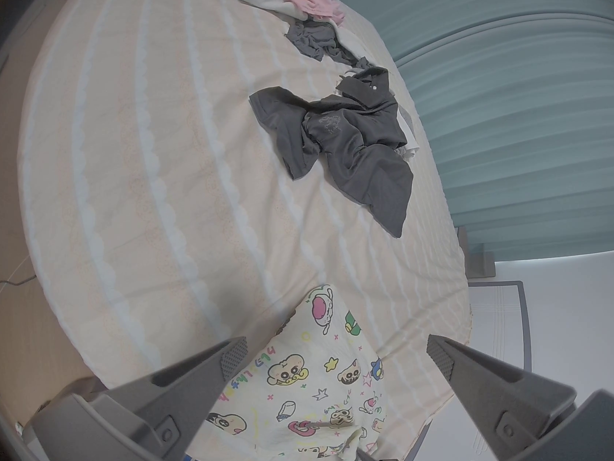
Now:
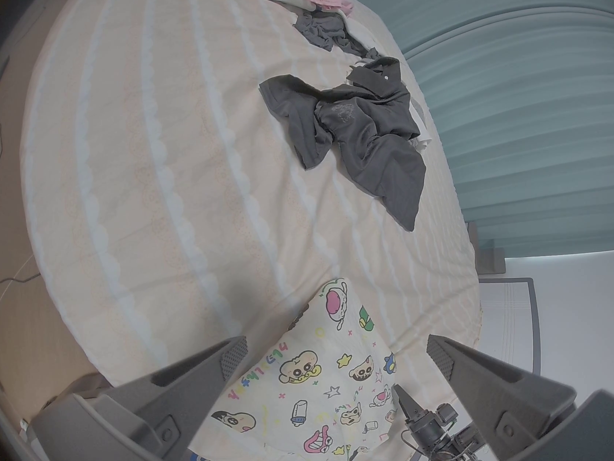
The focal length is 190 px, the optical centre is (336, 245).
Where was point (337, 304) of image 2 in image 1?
[323, 310]
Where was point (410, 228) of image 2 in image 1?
[397, 234]
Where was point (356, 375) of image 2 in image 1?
[344, 378]
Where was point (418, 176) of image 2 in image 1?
[405, 184]
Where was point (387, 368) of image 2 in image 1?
[374, 373]
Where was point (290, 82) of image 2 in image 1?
[279, 94]
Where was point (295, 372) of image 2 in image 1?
[283, 375]
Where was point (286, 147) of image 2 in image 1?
[274, 158]
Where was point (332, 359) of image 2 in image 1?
[319, 363]
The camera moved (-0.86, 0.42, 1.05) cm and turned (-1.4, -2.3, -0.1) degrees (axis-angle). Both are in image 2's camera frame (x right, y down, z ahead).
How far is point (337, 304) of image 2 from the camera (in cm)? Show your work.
Same point in image 1: (323, 310)
Lens distortion: small
Corrected for the turn = (323, 310) rotated by (1.4, 2.3, 0.1) degrees = (331, 305)
Shift in x = 331 − 337 = -6 px, too small to triangulate
Depth ≈ 22.8 cm
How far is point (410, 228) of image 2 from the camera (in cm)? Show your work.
Same point in image 1: (397, 234)
Lens distortion: small
Corrected for the turn = (397, 234) rotated by (1.4, 2.3, 0.1) degrees = (406, 229)
Shift in x = 406 − 410 = -4 px, too small to triangulate
Depth ≈ 46.2 cm
